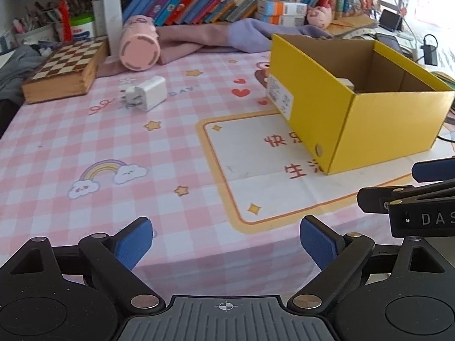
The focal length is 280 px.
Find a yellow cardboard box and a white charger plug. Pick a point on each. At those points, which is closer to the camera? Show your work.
Yellow cardboard box: pixel (374, 120), depth ≈ 29.7 cm
White charger plug: pixel (148, 92), depth ≈ 42.3 cm
Comparison: 29.7 < 42.3
Closer: yellow cardboard box
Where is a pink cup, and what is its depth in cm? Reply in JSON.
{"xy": [139, 44], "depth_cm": 52.3}
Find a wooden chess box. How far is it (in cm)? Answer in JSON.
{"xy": [66, 72], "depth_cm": 46.3}
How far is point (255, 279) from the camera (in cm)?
30.6
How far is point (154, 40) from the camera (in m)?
0.528
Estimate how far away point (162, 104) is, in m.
0.463
